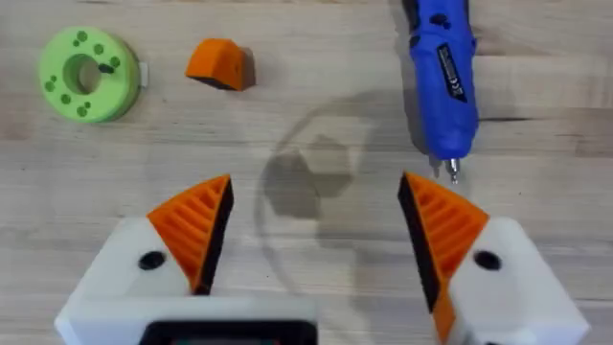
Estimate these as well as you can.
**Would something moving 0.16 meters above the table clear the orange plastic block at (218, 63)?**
Yep.

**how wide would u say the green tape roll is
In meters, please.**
0.091

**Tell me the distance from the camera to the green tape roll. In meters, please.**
0.325

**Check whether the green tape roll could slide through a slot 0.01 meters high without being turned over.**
Nope.

